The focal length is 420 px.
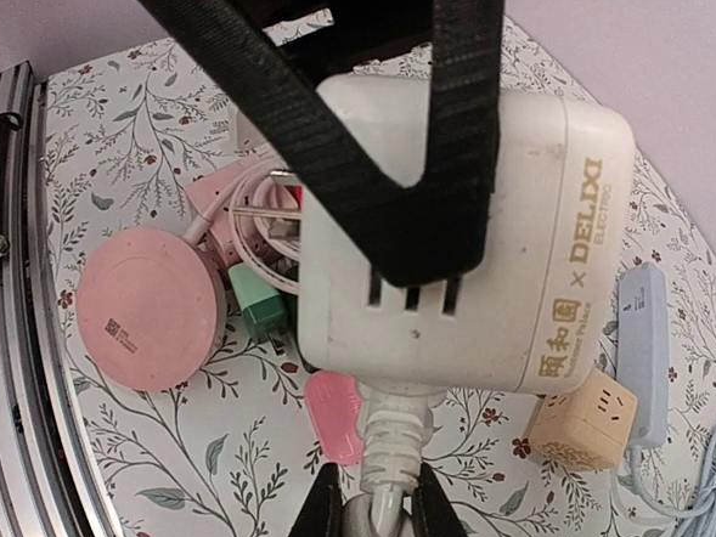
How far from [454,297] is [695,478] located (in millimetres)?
425

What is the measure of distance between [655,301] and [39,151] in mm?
602

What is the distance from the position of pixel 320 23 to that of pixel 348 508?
0.55m

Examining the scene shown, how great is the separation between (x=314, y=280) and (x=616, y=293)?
388 millimetres

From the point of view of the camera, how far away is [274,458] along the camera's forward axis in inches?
9.66

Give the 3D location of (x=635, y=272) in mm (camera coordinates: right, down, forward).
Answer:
(263, 4, 334)

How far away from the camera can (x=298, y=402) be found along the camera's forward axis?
265mm

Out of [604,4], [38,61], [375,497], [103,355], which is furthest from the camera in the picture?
[604,4]

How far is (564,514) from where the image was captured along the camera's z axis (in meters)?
0.25

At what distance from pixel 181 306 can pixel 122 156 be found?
0.20 metres

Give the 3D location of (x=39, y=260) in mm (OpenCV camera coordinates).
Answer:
(-264, -6, 274)

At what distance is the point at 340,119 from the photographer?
0.06 metres

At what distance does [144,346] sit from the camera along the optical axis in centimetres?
22.5

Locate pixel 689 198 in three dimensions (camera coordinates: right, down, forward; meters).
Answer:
(0.461, -0.098, 0.443)

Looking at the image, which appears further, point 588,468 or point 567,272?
point 588,468

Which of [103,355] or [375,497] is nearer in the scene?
[375,497]

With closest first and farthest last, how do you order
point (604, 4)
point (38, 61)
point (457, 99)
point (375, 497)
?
1. point (457, 99)
2. point (375, 497)
3. point (38, 61)
4. point (604, 4)

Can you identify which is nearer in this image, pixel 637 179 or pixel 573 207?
pixel 573 207

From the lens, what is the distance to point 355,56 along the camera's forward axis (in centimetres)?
11.6

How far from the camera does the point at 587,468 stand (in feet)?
0.79

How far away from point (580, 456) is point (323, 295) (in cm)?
25.8

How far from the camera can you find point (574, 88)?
0.52 metres

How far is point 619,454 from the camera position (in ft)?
0.73
